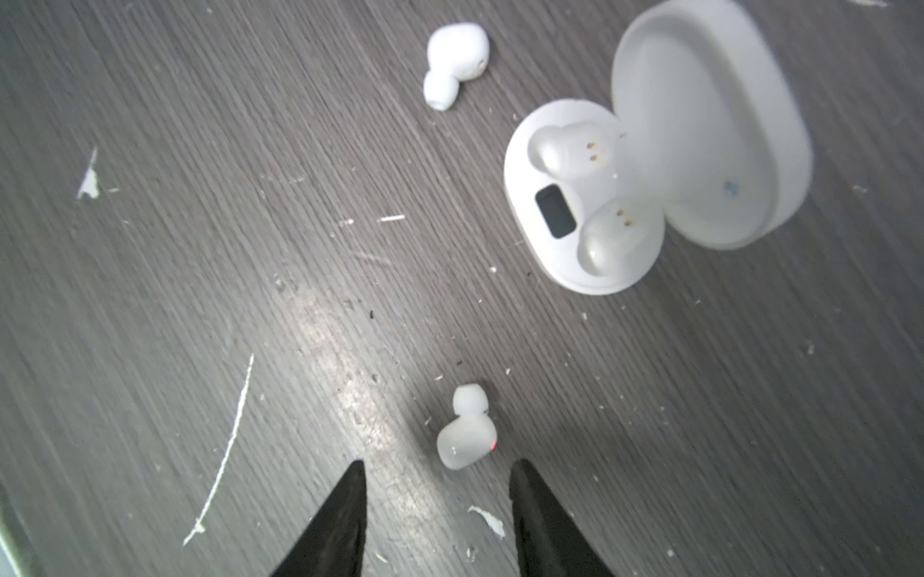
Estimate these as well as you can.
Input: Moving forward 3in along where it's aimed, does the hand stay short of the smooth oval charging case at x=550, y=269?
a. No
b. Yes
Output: a
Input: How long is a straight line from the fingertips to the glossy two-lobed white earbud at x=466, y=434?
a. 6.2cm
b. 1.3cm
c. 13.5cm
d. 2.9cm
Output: d
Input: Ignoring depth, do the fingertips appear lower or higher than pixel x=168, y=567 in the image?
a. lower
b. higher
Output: b
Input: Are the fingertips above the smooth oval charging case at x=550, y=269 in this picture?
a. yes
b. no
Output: b
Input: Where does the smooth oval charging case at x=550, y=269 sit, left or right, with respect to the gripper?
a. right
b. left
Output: a
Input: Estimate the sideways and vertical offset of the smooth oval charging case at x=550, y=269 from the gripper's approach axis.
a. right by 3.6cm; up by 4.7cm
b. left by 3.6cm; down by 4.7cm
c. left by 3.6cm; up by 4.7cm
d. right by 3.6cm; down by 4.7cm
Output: a
